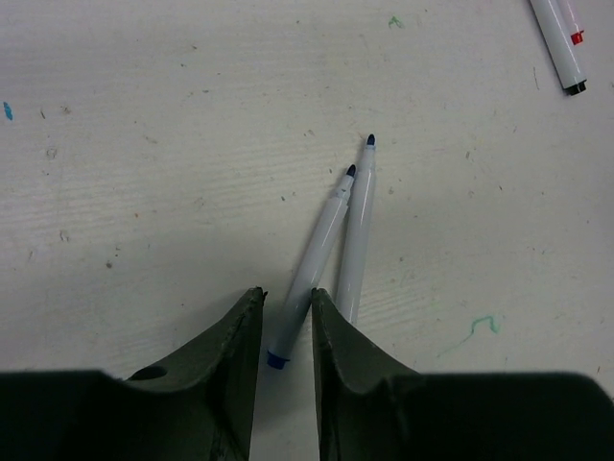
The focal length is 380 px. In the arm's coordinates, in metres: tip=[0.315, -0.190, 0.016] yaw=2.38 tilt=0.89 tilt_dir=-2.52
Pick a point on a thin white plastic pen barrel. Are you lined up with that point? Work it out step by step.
Thin white plastic pen barrel: at (310, 271)
Spot straight below the gripper: (289, 293)
Offset right in the picture ≈ 0.008 m
Offset up in the picture ≈ 0.009 m
Picture right, in the arm's axes = (cos(yaw), sin(yaw)) = (cos(2.38), sin(2.38)) = (-0.724, 0.690)
Picture up, in the arm's axes = (-sin(yaw), cos(yaw)) = (-0.690, -0.724)
Move = offset right × picture right + offset up × picture up = 0.008 × (-0.724, 0.690) + 0.009 × (-0.690, -0.724) = (-0.012, -0.001) m
Target = tip + move = (0.315, -0.190) + (-0.012, -0.001) = (0.303, -0.191) m
Length of the move = √((-0.012)² + (-0.001)²) = 0.012 m
Lined up (within 0.02 m)? 0.012 < 0.02, so yes
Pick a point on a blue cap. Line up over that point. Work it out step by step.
Blue cap: at (273, 360)
Spot straight below the gripper: (289, 293)
Offset right in the picture ≈ -0.006 m
Offset up in the picture ≈ -0.027 m
Picture right, in the arm's axes = (cos(yaw), sin(yaw)) = (cos(2.38), sin(2.38)) = (-0.724, 0.690)
Picture up, in the arm's axes = (-sin(yaw), cos(yaw)) = (-0.690, -0.724)
Move = offset right × picture right + offset up × picture up = -0.006 × (-0.724, 0.690) + (-0.027) × (-0.690, -0.724) = (0.023, 0.015) m
Target = tip + move = (0.315, -0.190) + (0.023, 0.015) = (0.338, -0.175) m
Length of the move = √(0.023² + 0.015²) = 0.027 m
Lined up before the move (within 0.02 m)? 0.027 ≥ 0.02, so no
